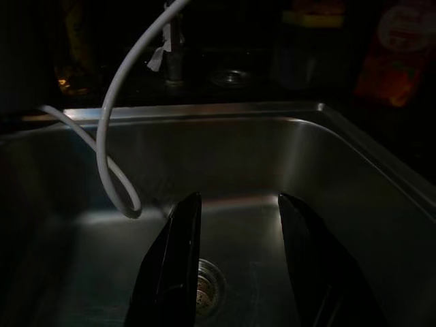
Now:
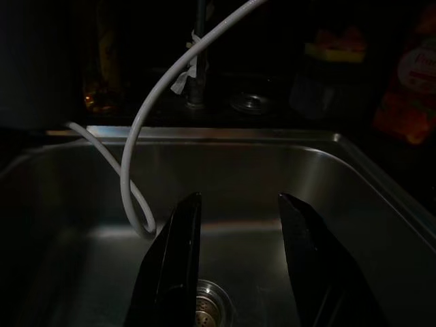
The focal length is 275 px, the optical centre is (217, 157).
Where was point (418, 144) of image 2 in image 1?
[402, 106]
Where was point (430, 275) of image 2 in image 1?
[414, 230]
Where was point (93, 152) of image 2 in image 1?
[73, 136]
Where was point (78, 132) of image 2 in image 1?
[54, 116]
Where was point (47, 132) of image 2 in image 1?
[21, 118]
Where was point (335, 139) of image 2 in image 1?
[319, 109]
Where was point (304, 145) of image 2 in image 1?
[288, 116]
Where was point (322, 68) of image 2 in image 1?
[301, 35]
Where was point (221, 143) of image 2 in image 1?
[202, 119]
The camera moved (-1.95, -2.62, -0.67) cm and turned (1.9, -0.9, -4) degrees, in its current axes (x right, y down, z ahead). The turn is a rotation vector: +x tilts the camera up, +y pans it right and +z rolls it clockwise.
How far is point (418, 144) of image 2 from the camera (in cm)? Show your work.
Same point in image 1: (402, 106)
Lens distortion: small
Without the rotation = (402, 106) rotated by (-1.9, 0.9, 4) degrees = (410, 128)
Parallax in y = 128 - 144 = -16 px
Pixels from centre = 128 - 157 = -29 px
Depth = (focal length × move down - pixels from centre × move ahead) / parallax = (275 × (-2.62) - (-29) × (-0.67)) / (-16) = (-720.5 - 19.43) / (-16) = -739.93 / (-16) = 46.2 cm
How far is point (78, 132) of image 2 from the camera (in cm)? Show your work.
Same point in image 1: (54, 116)
Lens distortion: small
Without the rotation = (54, 116) rotated by (-1.9, 0.9, 4) degrees = (63, 115)
Parallax in y = 115 - 132 = -17 px
Pixels from centre = 115 - 157 = -42 px
Depth = (focal length × move down - pixels from centre × move ahead) / parallax = (275 × (-2.62) - (-42) × (-0.67)) / (-17) = (-720.5 - 28.14) / (-17) = -748.64 / (-17) = 44.0 cm
